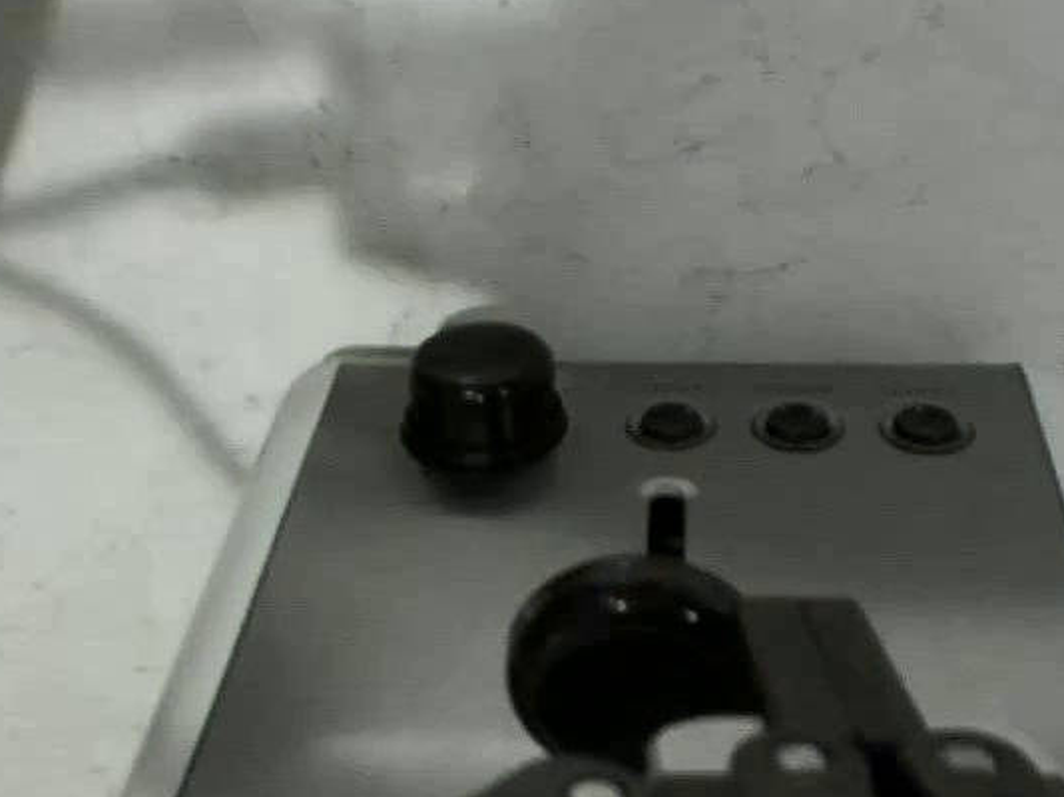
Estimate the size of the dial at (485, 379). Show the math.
Physical size ≈ 2.8 cm
Edges: (485, 321), (485, 479)
Size in the image = 479 − 321 = 158 px
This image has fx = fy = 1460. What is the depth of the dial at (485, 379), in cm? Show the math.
Distance from the camera = focal length × physical size ÷ size in the image = 1460 × 2.8 ÷ 158 = 25.9 cm
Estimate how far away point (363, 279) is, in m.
0.301
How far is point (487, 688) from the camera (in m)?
0.210
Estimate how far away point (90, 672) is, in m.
0.380
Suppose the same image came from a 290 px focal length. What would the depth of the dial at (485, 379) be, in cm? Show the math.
Distance from the camera = focal length × physical size ÷ size in the image = 290 × 2.8 ÷ 158 = 5.1 cm
